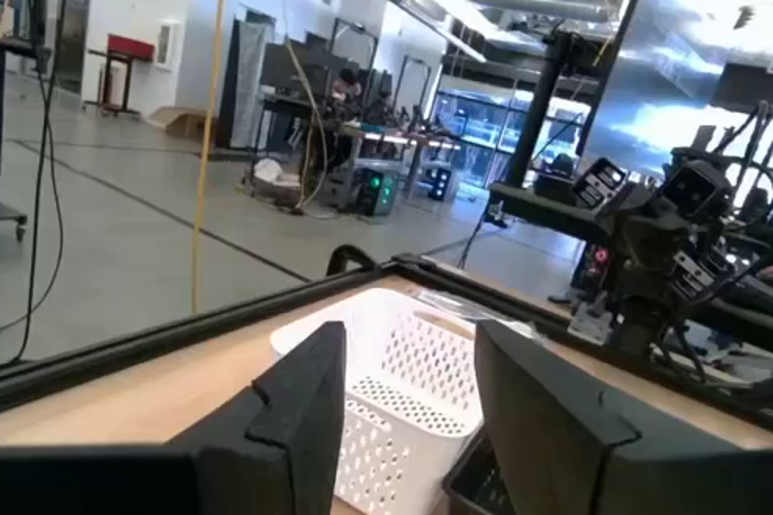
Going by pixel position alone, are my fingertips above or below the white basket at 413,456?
In the image, the fingertips are above the white basket at 413,456.

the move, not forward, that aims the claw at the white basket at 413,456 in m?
Adjust 0.019 meters to the right and 0.150 meters down.

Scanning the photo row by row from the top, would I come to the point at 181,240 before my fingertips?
Yes.

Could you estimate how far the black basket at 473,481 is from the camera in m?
0.336 meters.

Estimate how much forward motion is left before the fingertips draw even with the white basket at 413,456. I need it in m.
Looks like 0.130 meters.

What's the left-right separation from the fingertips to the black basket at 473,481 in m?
From here, 0.064 meters to the right.

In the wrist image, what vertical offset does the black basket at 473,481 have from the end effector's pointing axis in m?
You need 0.204 meters down.

